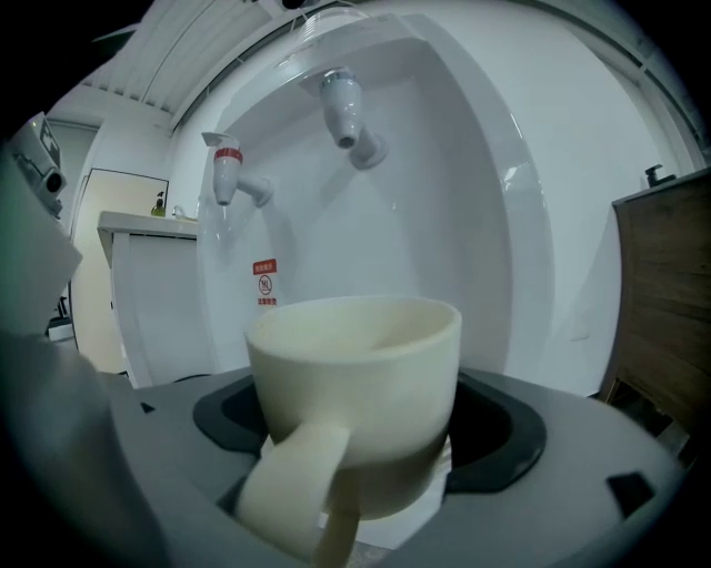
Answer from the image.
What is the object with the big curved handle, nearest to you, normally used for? Holding drinks
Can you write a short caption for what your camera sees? A cream-coloured mug is in front of a white water dispenser with two taps.
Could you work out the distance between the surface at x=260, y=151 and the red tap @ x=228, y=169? 7.4 cm
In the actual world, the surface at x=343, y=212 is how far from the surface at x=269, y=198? 8.4 cm
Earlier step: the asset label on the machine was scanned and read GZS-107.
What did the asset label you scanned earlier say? The asset label read GZS-107.
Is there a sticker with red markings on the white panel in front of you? Yes, there is a sticker with red markings on the white panel.
